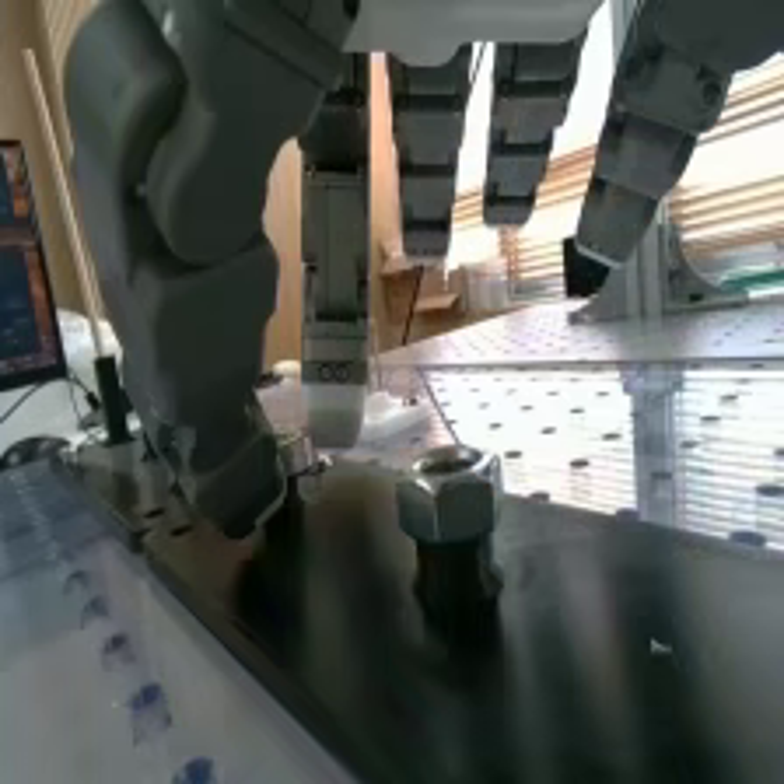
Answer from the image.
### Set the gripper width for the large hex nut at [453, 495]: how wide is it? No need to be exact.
approx. 2cm

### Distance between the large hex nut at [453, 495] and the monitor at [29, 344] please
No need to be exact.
approx. 99cm

